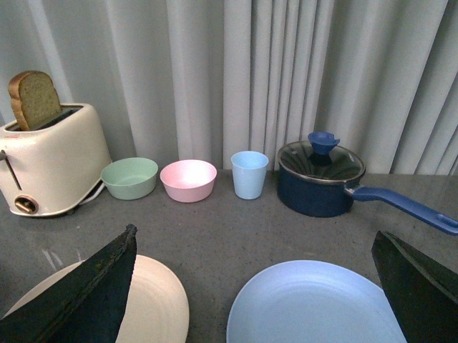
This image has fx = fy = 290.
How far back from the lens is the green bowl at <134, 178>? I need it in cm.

63.8 centimetres

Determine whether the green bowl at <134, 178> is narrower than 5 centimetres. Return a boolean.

False

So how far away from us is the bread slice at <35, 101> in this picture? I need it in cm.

51.7 centimetres

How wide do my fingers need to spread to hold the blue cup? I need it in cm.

6.5 centimetres

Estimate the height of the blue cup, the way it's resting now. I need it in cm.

7.8 centimetres

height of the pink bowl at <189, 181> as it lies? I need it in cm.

4.2 centimetres

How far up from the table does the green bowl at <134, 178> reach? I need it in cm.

4.2 centimetres

